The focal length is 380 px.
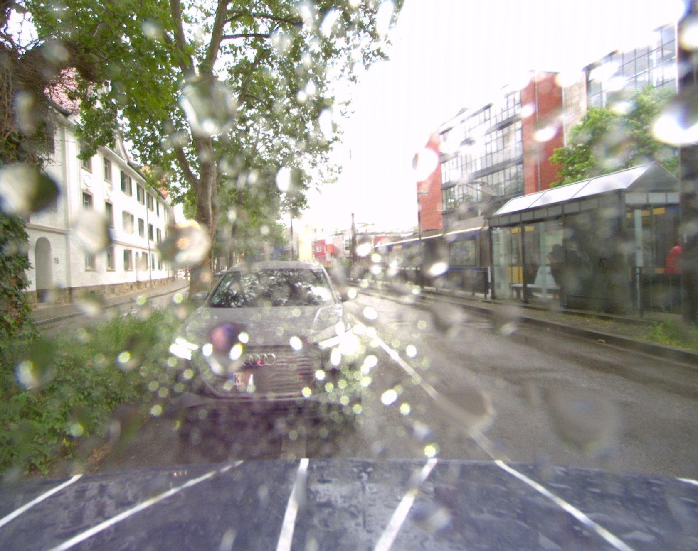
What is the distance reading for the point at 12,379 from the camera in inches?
114

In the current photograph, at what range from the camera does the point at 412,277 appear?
61.6 ft

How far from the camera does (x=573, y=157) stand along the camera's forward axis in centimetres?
2889

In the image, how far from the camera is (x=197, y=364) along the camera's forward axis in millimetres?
3018

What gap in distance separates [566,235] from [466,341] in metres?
3.82

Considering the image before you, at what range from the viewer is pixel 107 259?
898 inches

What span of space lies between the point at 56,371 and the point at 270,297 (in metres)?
3.41

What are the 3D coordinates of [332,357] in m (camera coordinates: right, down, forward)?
(-0.17, 0.70, 3.24)

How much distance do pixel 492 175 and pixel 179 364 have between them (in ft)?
146

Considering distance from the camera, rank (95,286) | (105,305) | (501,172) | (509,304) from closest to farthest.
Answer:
1. (509,304)
2. (105,305)
3. (95,286)
4. (501,172)

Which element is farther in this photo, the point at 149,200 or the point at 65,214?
the point at 149,200

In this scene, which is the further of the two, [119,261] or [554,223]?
[119,261]

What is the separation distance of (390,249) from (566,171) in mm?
14065

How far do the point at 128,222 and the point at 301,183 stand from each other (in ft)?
53.4

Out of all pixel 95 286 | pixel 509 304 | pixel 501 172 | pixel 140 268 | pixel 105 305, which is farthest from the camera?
pixel 501 172

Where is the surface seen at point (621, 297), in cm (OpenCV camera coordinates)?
(542, 44, 844)

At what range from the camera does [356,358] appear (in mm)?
3538

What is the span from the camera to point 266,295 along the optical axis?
629 centimetres

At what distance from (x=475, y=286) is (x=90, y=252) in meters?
21.2

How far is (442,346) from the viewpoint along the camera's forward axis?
7.67 metres

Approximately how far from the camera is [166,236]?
138 ft

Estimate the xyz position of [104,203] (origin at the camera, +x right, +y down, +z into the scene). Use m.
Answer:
(-15.96, -4.64, 22.64)

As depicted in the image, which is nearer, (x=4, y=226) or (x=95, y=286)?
(x=4, y=226)
